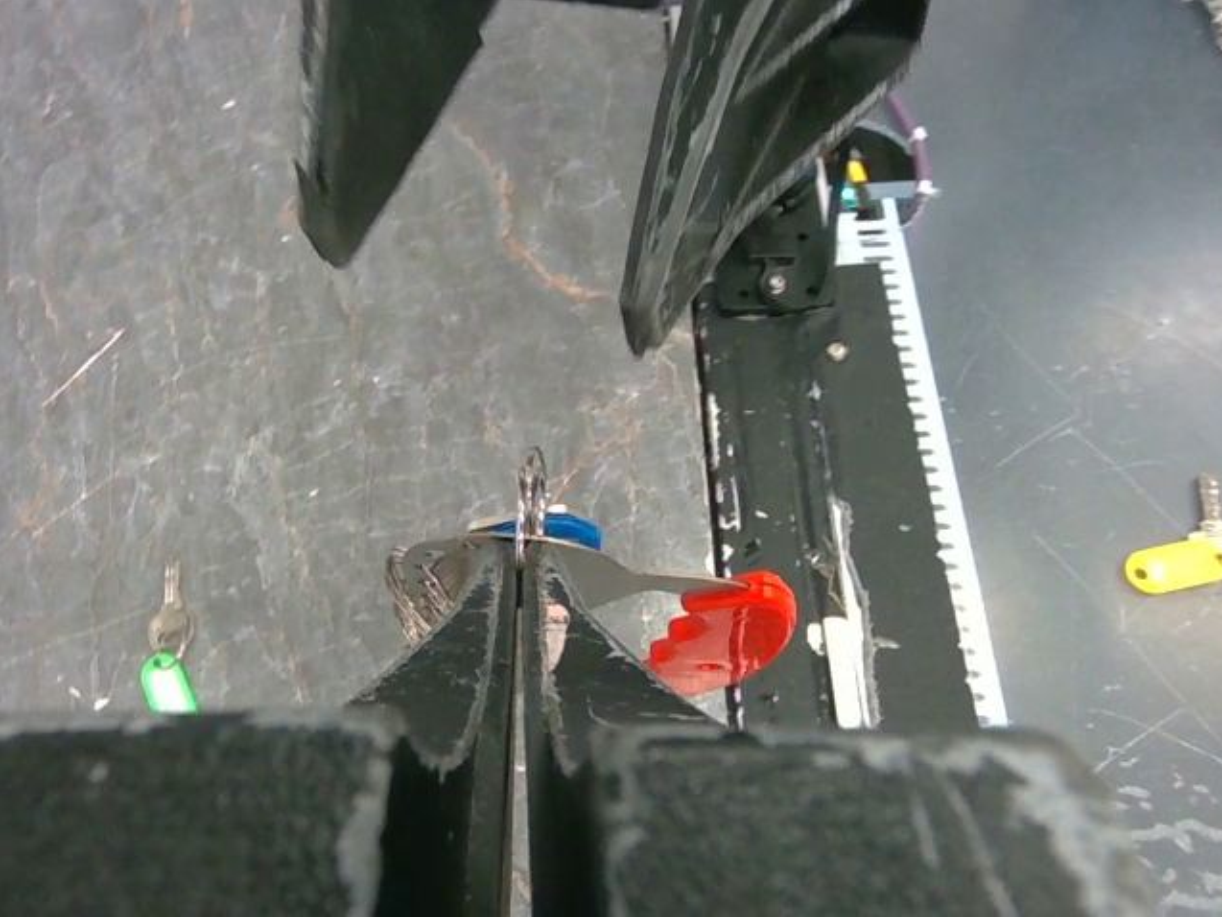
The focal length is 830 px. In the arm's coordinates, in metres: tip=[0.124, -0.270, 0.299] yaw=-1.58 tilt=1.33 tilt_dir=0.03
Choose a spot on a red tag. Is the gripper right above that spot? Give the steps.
Red tag: at (722, 630)
Where the gripper would land: (603, 744)
Gap right in the picture ≈ 0.038 m
Gap up in the picture ≈ -0.005 m (measured parallel to the ground, though from here the point appears above the landing spot)
Picture right, in the arm's axes = (cos(yaw), sin(yaw)) = (cos(-1.58), sin(-1.58)) = (-0.009, -1.000)
Picture up, in the arm's axes = (-sin(yaw), cos(yaw)) = (1.000, -0.009)
Move = gap right × picture right + gap up × picture up = 0.038 × (-0.009, -1.000) + (-0.005) × (1.000, -0.009) = (-0.005, -0.038) m
Target = tip + move = (0.124, -0.270) + (-0.005, -0.038) = (0.119, -0.308) m
Distance to move = √((-0.005)² + (-0.038)²) = 0.038 m
Lined up (within 0.02 m)? 0.038 ≥ 0.02, so no
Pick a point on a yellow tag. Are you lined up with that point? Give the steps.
Yellow tag: at (1178, 563)
Where the gripper would land: (603, 744)
Gap right in the picture ≈ 0.289 m
Gap up in the picture ≈ 0.079 m
Picture right, in the arm's axes = (cos(yaw), sin(yaw)) = (cos(-1.58), sin(-1.58)) = (-0.009, -1.000)
Picture up, in the arm's axes = (-sin(yaw), cos(yaw)) = (1.000, -0.009)
Move = gap right × picture right + gap up × picture up = 0.289 × (-0.009, -1.000) + 0.079 × (1.000, -0.009) = (0.076, -0.290) m
Target = tip + move = (0.124, -0.270) + (0.076, -0.290) = (0.200, -0.560) m
Distance to move = √(0.076² + (-0.290)²) = 0.300 m
Lined up (within 0.02 m)? 0.300 ≥ 0.02, so no
